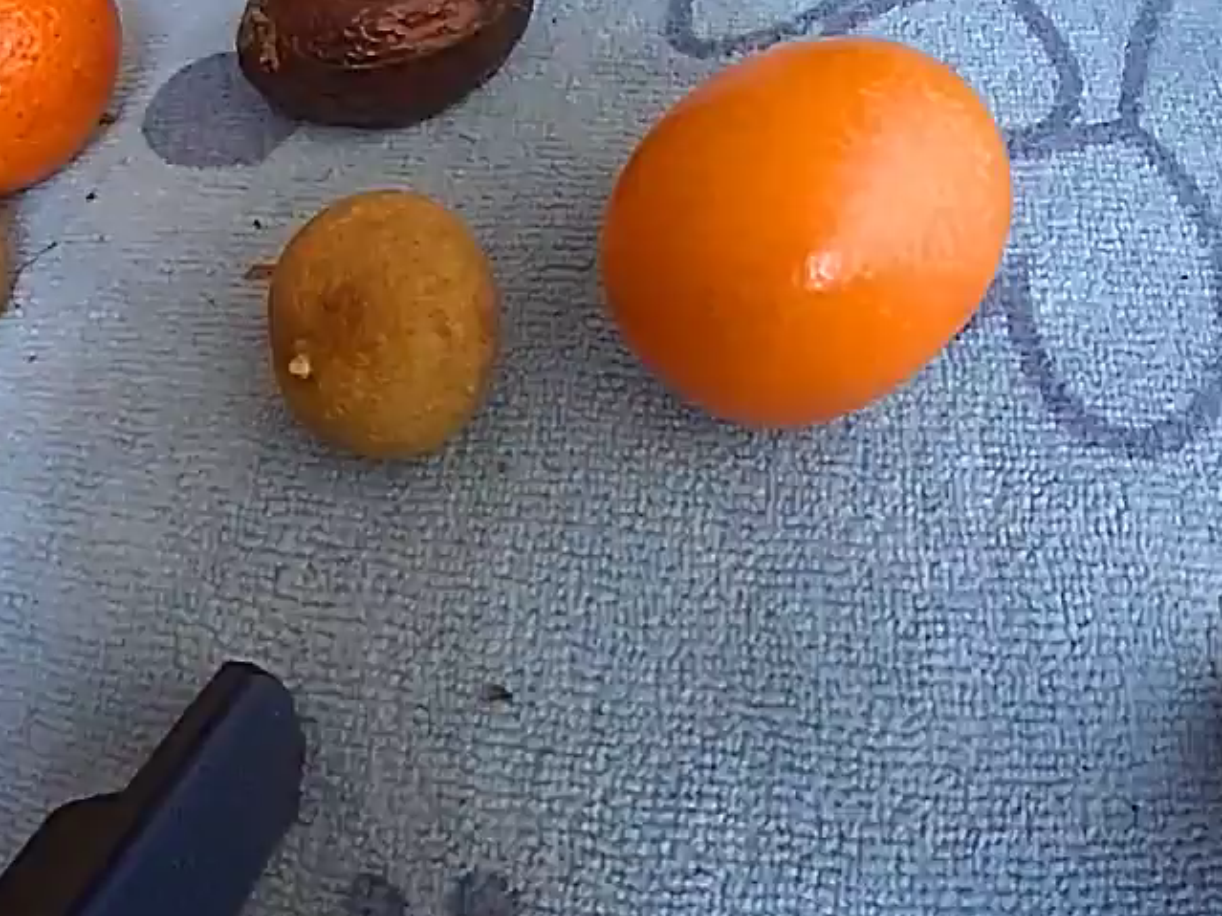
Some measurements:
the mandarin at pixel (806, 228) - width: 4.3cm.
